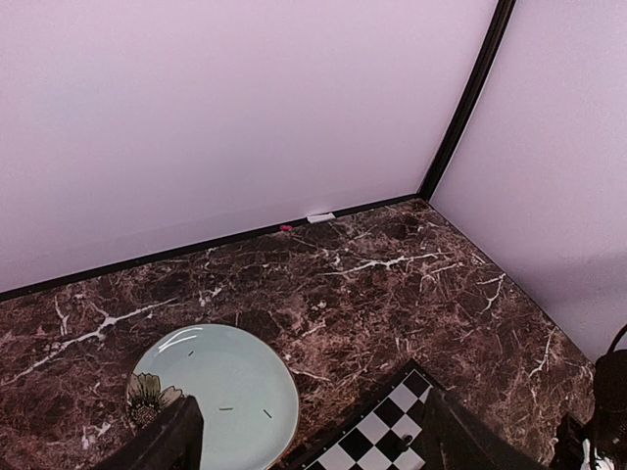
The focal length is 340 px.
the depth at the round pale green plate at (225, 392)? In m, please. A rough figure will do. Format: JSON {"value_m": 0.36}
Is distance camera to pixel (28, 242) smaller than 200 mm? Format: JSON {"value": false}
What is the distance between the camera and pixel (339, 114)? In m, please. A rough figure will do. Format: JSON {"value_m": 0.56}
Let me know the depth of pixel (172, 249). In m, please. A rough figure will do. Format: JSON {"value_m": 0.54}
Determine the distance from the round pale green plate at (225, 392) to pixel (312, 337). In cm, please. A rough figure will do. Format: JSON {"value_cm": 15}
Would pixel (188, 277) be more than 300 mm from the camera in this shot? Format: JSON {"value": true}
